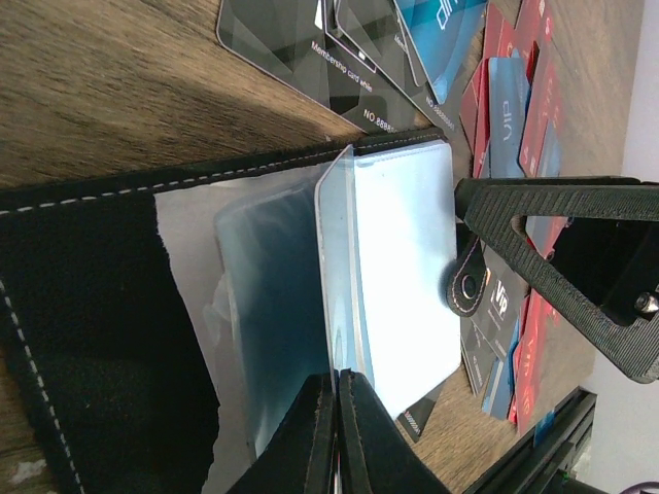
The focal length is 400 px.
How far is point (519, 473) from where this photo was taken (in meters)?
0.36

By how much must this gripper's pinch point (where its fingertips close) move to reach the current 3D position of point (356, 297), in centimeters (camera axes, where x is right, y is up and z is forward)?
(0.6, 2.0, 2.9)

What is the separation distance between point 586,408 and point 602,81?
0.44m

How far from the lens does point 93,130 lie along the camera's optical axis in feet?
0.24

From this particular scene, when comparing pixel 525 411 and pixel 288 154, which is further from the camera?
pixel 525 411

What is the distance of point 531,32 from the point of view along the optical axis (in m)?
0.24

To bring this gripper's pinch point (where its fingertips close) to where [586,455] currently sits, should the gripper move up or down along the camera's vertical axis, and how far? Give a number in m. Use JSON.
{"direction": "down", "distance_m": 0.274}

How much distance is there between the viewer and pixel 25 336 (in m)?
0.07

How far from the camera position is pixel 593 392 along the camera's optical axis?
63.8 cm

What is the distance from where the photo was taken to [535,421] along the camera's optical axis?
360 mm

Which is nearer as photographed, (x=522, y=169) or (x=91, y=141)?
(x=91, y=141)

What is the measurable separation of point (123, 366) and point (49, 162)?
1.61 inches

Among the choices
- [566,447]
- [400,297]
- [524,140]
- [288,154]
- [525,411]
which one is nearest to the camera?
[288,154]

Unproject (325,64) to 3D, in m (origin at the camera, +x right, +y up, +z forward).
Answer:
(-0.002, 0.054, 0.116)

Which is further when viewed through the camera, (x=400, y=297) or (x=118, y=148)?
(x=400, y=297)

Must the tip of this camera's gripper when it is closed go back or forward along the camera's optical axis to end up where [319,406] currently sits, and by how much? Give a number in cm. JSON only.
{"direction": "back", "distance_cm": 2.1}

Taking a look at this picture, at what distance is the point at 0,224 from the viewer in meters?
0.06

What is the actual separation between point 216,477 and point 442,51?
0.544ft

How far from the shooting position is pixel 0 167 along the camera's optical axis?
0.212 feet

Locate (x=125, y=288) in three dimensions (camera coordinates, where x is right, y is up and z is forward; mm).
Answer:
(-41, -8, 79)

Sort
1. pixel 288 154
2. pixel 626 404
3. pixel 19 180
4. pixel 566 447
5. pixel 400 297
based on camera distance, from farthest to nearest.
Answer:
pixel 626 404, pixel 566 447, pixel 400 297, pixel 288 154, pixel 19 180

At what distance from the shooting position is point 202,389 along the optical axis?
94 mm

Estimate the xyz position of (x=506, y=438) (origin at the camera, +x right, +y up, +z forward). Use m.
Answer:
(0.128, -0.140, 0.297)

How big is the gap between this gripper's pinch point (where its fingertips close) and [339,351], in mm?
19

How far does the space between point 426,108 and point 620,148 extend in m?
0.55

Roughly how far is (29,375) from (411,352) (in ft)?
0.37
